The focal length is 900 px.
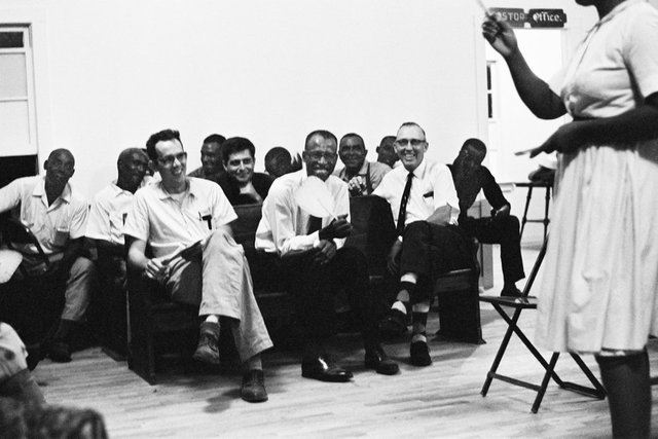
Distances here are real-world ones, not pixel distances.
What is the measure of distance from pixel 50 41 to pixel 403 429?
4.32 m

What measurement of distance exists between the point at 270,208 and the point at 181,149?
1.82 feet

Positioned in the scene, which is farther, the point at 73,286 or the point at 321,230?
the point at 73,286

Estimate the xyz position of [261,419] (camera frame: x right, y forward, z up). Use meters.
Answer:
(-0.28, 3.77, -0.84)

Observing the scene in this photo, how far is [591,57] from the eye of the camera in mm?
2105

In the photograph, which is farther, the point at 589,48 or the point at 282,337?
the point at 282,337

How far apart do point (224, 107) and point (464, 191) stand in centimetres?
201

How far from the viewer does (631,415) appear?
203 cm

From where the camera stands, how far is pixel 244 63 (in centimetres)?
716

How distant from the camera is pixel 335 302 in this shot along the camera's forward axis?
4.98 metres

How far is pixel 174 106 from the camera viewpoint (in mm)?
6926

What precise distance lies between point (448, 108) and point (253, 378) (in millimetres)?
4382

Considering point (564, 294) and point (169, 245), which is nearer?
point (564, 294)

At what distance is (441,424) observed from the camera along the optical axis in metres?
3.58

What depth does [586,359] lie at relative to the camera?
15.3 ft

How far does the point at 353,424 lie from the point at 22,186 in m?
3.19

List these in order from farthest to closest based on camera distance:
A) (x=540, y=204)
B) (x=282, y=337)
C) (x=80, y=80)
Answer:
(x=540, y=204)
(x=80, y=80)
(x=282, y=337)

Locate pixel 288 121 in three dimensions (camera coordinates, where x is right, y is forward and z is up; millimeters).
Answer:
(-330, 7305, 793)

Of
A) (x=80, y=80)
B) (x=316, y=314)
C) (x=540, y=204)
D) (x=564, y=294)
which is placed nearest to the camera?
(x=564, y=294)

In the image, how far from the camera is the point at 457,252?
5.08 m

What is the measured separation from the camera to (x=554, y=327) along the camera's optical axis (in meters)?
2.15

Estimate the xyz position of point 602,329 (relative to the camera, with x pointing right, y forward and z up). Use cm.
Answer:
(62, 205, -25)

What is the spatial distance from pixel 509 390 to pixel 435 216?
1422 millimetres
